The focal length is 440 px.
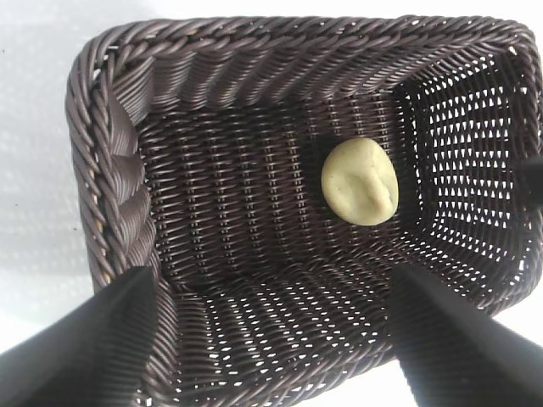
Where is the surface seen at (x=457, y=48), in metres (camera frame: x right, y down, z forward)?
(0.113, -0.090, 0.276)

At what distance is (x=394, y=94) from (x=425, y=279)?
0.277 metres

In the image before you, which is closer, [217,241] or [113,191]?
[113,191]

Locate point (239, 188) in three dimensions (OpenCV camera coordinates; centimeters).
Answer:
(-2.6, -0.3, 31.1)

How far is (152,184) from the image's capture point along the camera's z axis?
287 millimetres

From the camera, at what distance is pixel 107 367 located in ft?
0.297

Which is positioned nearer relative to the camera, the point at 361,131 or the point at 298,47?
the point at 298,47

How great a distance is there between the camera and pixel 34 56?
0.261 m

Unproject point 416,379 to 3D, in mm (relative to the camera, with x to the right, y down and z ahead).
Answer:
(33, 45, 106)

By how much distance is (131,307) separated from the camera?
4.04 inches

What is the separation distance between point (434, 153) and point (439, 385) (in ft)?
0.950

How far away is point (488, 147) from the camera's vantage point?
0.318 meters

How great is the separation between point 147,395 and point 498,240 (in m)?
0.258

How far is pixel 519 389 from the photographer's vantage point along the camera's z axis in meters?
0.065

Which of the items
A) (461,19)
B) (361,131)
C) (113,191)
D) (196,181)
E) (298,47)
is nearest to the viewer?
(113,191)

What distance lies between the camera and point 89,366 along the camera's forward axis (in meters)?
0.082

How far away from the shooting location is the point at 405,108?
363 millimetres

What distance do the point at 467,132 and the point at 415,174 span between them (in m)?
0.058

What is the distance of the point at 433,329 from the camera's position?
96 mm

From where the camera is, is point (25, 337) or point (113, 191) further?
point (25, 337)

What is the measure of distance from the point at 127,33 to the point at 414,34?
152 mm

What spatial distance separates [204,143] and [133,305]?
207 mm

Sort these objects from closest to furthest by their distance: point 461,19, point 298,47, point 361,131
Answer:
point 298,47
point 461,19
point 361,131
